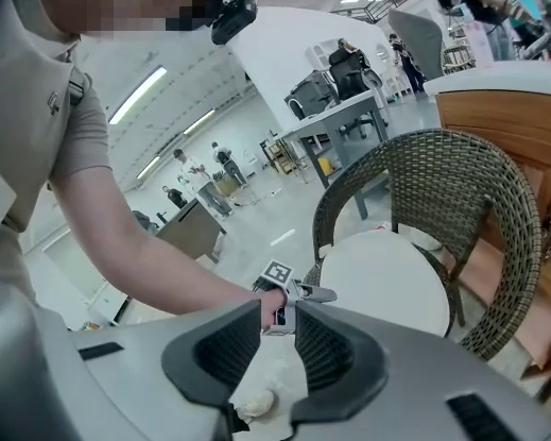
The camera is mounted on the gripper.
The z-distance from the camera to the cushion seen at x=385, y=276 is 0.36m.
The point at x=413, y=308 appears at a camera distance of 0.26m.
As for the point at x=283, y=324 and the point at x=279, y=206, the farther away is the point at x=279, y=206.
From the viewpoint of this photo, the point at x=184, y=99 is 3.30m away.
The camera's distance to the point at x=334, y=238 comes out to 1.18m.
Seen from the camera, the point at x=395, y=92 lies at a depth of 2.96m.
